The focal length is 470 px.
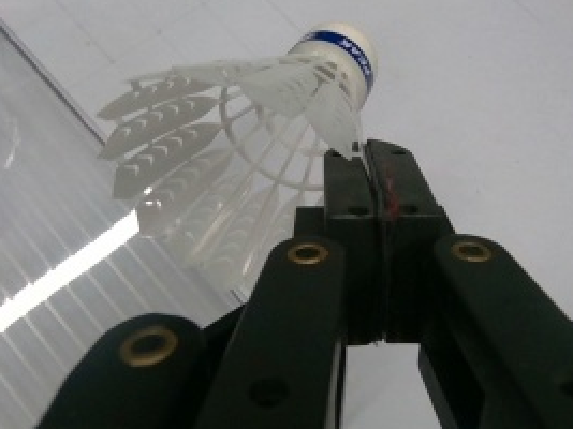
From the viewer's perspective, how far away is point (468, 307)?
0.207ft

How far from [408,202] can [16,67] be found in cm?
24.3

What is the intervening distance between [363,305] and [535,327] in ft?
0.110

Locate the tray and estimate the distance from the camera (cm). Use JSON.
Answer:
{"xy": [46, 275], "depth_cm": 22.7}

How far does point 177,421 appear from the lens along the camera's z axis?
0.056 m

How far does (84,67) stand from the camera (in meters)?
0.257

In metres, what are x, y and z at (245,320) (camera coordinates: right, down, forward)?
(-0.005, 0.014, 0.065)

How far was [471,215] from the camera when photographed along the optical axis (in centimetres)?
23.6

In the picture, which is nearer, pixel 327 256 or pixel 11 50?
pixel 327 256

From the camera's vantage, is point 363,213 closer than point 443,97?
Yes

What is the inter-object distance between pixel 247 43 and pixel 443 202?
13.8cm

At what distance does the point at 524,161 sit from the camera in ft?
0.801

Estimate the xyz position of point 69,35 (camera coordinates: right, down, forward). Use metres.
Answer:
(-0.115, -0.096, 0.262)

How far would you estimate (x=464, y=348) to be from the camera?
6.5 cm

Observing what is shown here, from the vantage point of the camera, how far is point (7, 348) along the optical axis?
8.58 inches

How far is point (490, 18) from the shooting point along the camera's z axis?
10.59 inches

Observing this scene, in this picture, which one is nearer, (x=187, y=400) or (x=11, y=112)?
(x=187, y=400)

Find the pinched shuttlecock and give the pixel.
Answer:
(250, 136)

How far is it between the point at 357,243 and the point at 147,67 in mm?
209
